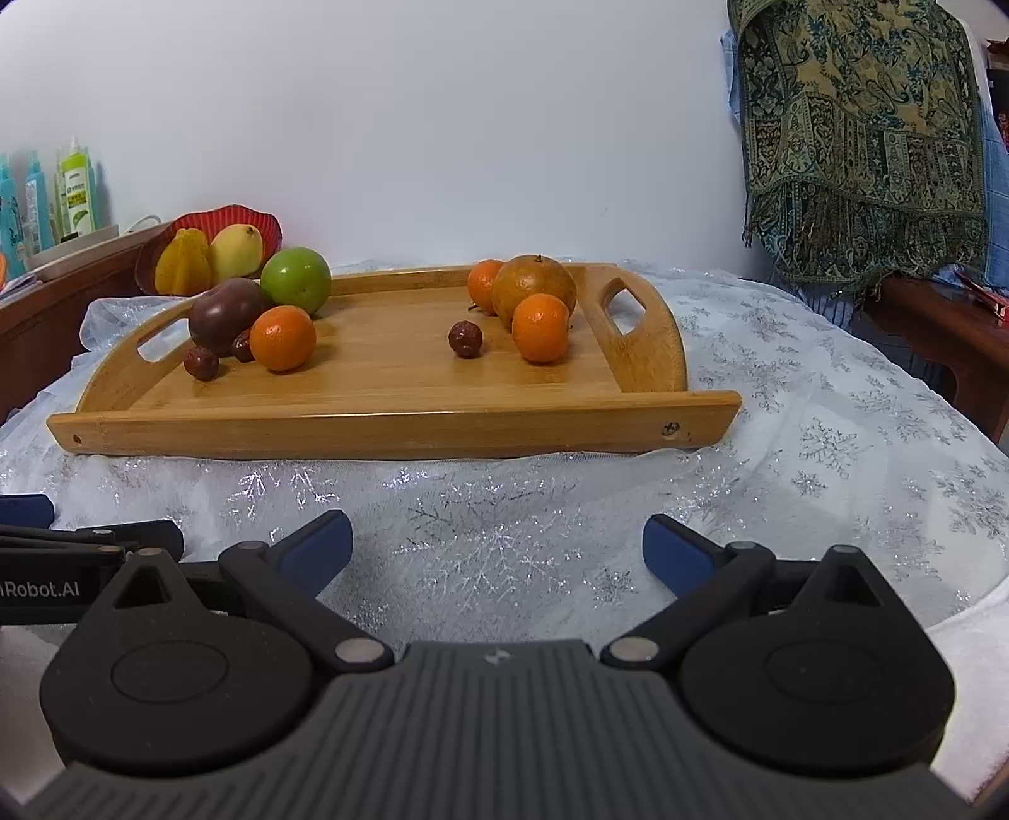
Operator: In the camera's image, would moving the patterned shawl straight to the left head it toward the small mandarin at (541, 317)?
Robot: yes
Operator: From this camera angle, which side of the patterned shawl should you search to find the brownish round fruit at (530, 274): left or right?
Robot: left
